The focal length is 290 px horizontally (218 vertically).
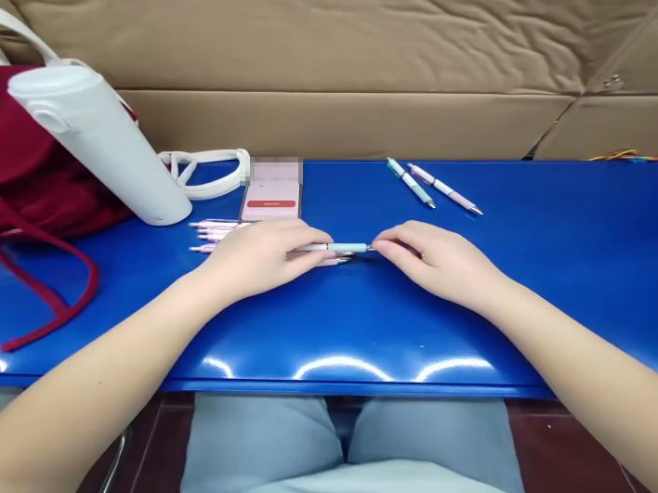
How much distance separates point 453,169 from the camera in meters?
0.47

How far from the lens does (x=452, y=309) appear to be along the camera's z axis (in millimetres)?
294

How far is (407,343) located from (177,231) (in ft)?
1.03

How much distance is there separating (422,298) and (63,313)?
1.169ft

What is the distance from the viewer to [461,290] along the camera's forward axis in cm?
25.6

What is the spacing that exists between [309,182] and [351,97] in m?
0.16

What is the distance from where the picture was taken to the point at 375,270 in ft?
1.04

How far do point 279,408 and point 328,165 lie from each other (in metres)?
0.43

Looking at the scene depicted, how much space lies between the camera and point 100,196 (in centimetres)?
32.2

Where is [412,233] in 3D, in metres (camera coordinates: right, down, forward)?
(0.077, -0.017, 0.277)

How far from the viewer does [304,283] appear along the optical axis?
302mm

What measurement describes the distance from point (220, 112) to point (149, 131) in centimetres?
11.8

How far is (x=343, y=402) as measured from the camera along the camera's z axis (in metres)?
0.61

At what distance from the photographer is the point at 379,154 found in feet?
1.52

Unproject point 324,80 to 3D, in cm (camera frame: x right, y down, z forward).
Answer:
(-0.5, -27.5, 34.3)

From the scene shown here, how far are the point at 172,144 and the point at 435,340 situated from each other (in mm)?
476

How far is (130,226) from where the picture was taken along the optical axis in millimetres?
359

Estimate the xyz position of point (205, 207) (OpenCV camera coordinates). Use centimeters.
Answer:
(-17.0, -7.1, 38.7)
